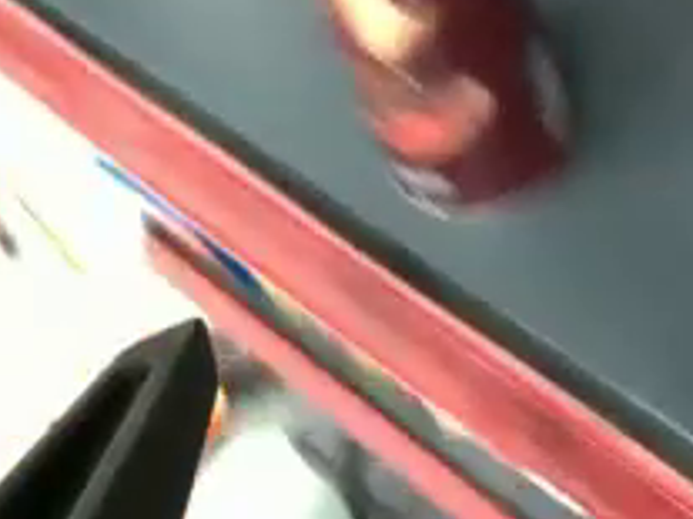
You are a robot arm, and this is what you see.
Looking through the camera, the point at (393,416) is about 76.6 cm away.
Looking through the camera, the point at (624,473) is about 30.9 cm away.
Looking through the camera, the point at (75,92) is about 47.2 cm away.
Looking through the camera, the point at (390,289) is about 35.9 cm away.
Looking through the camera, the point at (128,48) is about 45.3 cm away.
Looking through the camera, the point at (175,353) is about 11.8 cm away.
